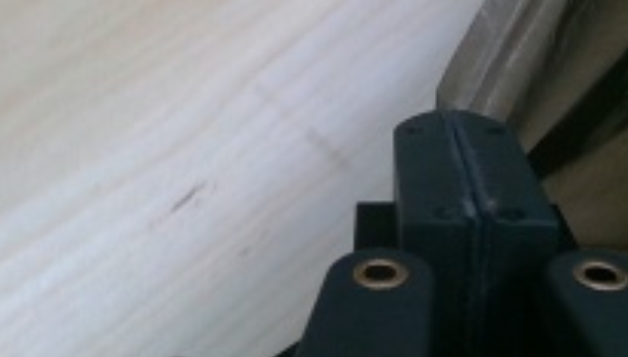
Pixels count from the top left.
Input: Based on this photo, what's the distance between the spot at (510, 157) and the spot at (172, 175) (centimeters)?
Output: around 14.2 centimeters
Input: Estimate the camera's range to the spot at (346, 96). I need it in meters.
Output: around 0.232 meters
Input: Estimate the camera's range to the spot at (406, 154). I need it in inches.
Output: around 4.2 inches
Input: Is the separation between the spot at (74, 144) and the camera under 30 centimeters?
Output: yes
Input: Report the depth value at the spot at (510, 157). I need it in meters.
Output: around 0.102 meters
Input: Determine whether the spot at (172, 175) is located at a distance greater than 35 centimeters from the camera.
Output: no
